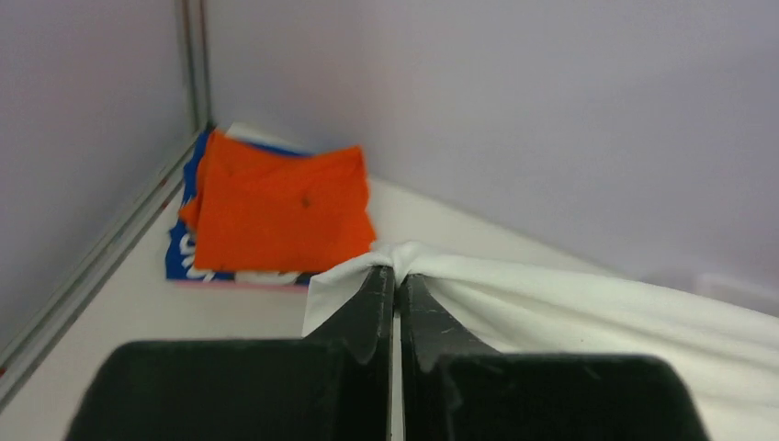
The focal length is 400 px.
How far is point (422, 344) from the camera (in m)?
0.07
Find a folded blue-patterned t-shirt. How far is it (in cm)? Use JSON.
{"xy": [178, 253], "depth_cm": 48.7}
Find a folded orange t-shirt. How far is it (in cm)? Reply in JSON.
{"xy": [276, 211], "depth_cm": 53.5}
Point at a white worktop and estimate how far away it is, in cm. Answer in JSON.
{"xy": [139, 313], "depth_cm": 47.6}
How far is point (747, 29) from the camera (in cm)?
43.9
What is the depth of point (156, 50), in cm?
51.9
